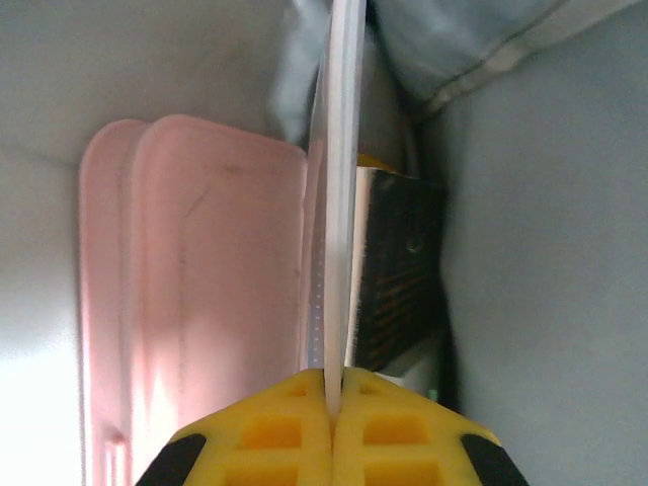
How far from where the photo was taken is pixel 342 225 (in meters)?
0.081

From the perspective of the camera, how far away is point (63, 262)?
136 millimetres

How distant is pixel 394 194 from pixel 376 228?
0.91 inches

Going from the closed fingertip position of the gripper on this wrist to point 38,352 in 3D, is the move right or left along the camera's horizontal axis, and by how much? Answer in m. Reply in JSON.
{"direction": "left", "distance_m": 0.094}

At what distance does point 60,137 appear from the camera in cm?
13.6

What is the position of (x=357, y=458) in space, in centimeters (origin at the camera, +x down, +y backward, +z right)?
(3.1, -5.8, 0.5)

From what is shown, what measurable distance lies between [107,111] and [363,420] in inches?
5.68

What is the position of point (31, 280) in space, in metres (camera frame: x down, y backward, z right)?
(0.011, -0.128, -0.094)

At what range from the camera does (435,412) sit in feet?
0.230

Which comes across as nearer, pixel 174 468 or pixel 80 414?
pixel 174 468

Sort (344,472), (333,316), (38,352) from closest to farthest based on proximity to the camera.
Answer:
(344,472) → (333,316) → (38,352)

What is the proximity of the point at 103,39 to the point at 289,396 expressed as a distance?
14.9 cm

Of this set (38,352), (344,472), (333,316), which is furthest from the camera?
(38,352)

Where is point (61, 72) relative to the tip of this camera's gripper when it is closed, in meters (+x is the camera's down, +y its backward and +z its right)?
(-0.094, -0.043, -0.091)

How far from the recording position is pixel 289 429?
0.233 ft

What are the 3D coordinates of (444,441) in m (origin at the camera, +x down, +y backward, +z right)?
(0.030, -0.062, 0.019)

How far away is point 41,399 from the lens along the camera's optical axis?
0.130 meters

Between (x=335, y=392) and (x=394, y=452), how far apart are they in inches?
0.73

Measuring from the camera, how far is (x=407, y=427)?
71 mm

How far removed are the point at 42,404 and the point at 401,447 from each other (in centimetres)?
12.7

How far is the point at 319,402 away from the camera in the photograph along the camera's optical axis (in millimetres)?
74

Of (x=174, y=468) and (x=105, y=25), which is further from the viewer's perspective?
(x=105, y=25)

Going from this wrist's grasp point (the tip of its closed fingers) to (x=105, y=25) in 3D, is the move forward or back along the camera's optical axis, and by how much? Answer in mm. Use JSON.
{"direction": "forward", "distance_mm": 56}

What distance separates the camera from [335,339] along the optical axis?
8.1 centimetres

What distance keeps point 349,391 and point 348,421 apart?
0.012m

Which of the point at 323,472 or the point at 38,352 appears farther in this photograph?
the point at 38,352

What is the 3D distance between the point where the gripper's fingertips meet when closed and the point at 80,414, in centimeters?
10.0
